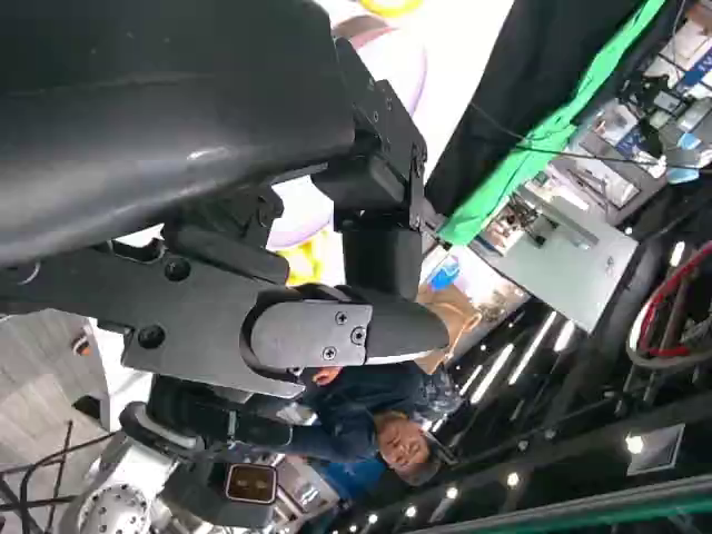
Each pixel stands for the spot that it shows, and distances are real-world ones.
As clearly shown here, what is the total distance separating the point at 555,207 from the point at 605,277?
286 mm

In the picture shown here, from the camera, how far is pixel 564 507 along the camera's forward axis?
2.981m

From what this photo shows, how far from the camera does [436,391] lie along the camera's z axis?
1.835 m

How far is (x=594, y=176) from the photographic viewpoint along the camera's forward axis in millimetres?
5268

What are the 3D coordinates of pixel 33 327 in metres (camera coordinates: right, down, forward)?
(-0.906, 0.164, 1.196)

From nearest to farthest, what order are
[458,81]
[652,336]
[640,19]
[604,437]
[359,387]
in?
1. [458,81]
2. [640,19]
3. [359,387]
4. [604,437]
5. [652,336]

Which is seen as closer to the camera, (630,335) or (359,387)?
(359,387)

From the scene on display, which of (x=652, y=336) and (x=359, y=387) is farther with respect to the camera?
(x=652, y=336)

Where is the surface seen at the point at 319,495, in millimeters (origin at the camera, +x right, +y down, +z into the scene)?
(-526, 2845, 5437)

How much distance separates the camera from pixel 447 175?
0.978 meters

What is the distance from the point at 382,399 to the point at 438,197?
92.9 cm

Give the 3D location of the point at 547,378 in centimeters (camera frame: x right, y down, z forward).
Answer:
(205.4, 122.3, 482.3)

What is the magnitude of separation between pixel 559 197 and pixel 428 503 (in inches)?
174.67

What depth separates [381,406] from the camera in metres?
1.668

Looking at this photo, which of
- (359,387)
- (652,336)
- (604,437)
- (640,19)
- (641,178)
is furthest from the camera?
(641,178)

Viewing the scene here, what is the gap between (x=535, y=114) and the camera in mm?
815

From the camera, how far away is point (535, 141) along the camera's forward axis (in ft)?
2.797

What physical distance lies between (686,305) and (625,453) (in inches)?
66.08

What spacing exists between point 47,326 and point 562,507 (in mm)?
3241

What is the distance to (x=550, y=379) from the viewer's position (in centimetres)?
476.4

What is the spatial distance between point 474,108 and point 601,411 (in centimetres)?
397.1

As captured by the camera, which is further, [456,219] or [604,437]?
[604,437]

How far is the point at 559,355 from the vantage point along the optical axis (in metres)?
4.882
